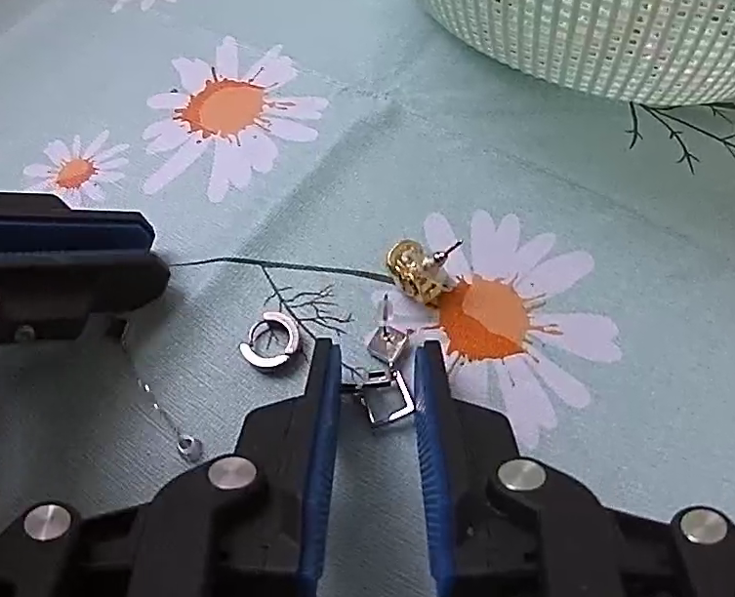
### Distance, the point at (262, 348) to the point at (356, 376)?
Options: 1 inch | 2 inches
1 inch

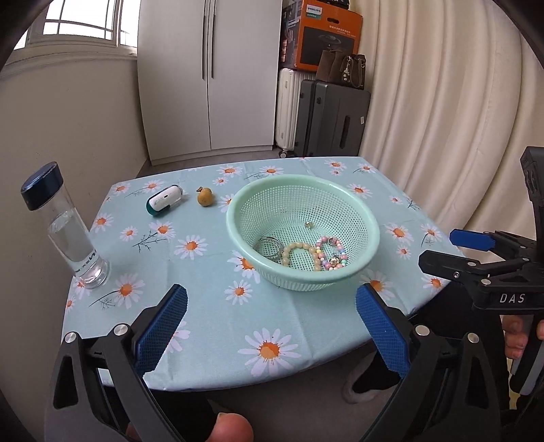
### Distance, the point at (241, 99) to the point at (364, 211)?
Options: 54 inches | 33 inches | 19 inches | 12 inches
54 inches

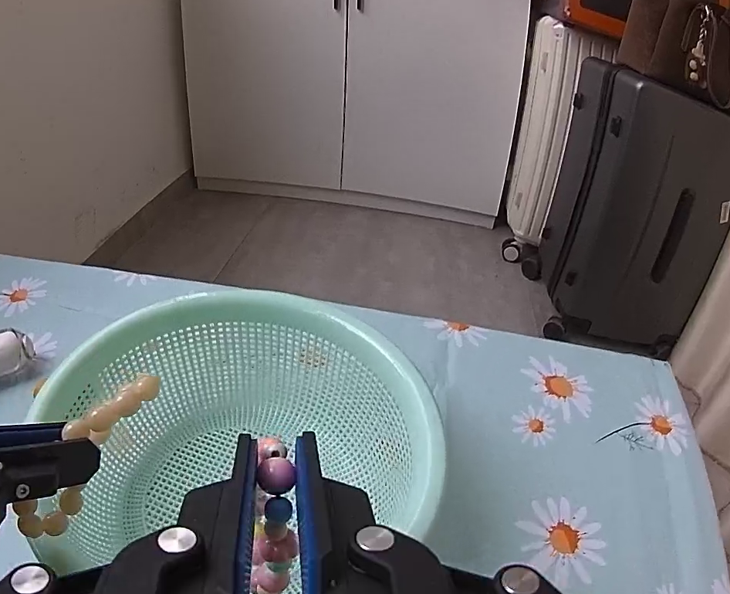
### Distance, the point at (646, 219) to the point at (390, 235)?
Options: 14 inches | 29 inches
29 inches

